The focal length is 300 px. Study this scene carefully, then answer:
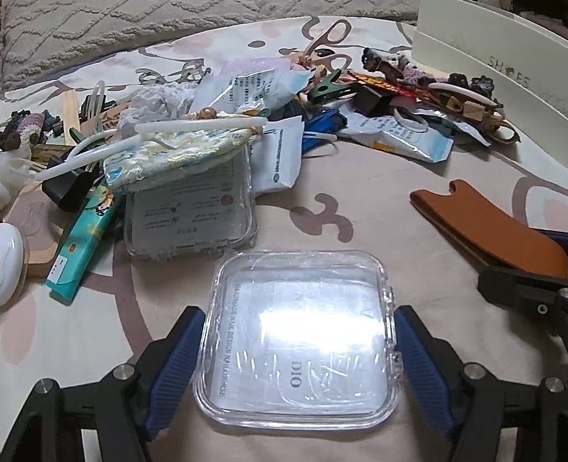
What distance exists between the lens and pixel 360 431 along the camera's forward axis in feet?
0.287

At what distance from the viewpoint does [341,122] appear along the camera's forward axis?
21.1cm

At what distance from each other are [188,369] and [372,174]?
0.151m

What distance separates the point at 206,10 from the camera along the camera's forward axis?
0.506m

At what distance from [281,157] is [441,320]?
0.119 m

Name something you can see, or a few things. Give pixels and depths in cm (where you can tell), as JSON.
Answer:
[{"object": "white shoe box", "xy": [520, 90], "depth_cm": 22.7}, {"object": "bed cover", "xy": [349, 198], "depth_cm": 16.7}, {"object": "clear plastic box", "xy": [299, 336]}]

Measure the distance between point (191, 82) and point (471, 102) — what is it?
238 millimetres

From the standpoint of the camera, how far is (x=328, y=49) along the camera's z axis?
33.9 cm

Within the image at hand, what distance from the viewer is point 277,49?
1.180 ft

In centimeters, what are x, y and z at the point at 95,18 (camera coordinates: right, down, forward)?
(-40.2, -44.3, 42.1)

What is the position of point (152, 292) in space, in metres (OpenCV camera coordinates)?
(-0.063, 0.029, 0.133)

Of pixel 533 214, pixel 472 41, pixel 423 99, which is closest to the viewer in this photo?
pixel 533 214

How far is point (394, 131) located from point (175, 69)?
0.305m

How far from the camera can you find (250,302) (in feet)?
0.405

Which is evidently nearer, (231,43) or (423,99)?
(423,99)

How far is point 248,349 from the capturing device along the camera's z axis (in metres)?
0.110

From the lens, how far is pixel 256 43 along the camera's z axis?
37.4 cm

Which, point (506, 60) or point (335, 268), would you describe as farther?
point (506, 60)
